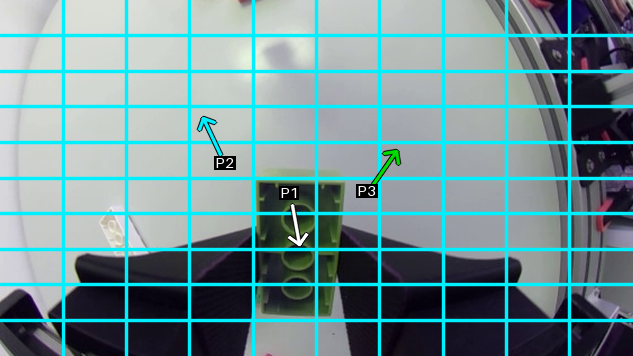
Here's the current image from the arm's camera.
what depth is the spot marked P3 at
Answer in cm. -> 20.4
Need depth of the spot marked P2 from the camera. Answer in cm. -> 21.5
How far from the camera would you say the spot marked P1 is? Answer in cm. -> 9.7
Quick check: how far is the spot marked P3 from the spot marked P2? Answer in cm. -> 17.5
